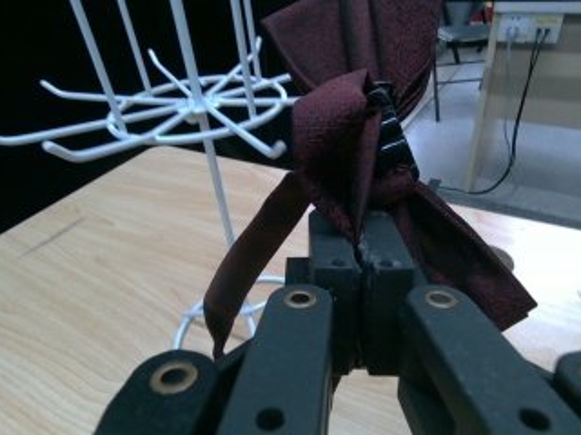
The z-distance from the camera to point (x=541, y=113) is 136.3 cm.
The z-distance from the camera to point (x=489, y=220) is 42.2 cm.
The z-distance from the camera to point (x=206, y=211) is 50.7 cm.
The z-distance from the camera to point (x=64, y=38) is 71.7 cm.
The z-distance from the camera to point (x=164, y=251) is 45.2 cm.
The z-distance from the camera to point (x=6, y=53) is 65.1 cm.
